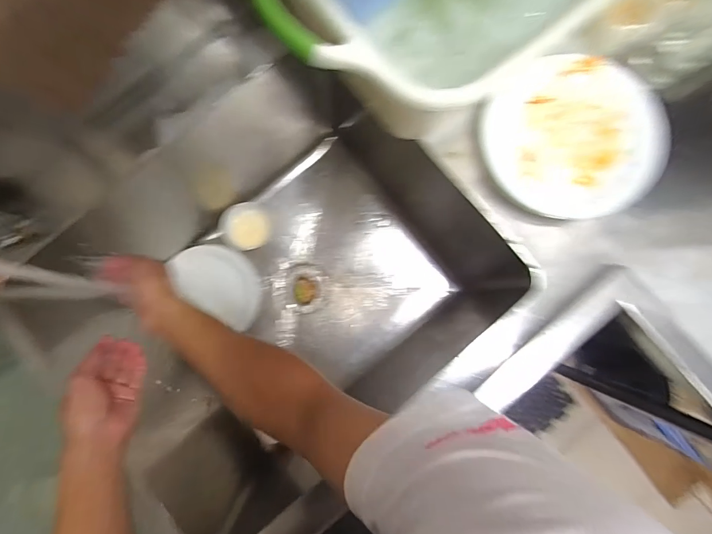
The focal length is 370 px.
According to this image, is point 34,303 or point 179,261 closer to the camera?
point 34,303

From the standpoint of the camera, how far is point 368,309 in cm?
87.9

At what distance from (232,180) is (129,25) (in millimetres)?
409

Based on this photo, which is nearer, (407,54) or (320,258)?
(407,54)

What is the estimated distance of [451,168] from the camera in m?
0.555

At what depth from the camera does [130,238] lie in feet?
2.436

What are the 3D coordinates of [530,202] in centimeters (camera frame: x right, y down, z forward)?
(24.7, -9.1, 51.9)

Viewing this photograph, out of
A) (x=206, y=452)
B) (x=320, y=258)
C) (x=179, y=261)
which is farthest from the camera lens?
(x=320, y=258)

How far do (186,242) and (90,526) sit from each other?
58.3 centimetres

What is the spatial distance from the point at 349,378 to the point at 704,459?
0.895 m

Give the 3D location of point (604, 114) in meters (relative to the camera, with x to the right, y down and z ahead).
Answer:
(0.344, -0.212, 0.509)

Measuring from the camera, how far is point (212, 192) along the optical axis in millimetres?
821

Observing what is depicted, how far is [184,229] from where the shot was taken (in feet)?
2.698

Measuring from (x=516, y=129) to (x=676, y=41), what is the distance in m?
0.222

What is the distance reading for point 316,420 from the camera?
1.085 ft

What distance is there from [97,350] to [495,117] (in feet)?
1.995

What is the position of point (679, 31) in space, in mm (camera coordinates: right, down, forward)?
(421, -307, 479)

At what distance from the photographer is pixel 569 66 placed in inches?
19.35

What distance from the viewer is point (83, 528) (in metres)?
0.356

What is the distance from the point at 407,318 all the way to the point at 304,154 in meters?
0.459

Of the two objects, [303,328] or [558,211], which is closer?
[558,211]

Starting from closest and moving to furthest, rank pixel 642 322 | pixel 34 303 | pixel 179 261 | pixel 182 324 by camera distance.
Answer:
pixel 182 324 < pixel 642 322 < pixel 34 303 < pixel 179 261

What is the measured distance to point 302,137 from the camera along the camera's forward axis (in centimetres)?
84.4
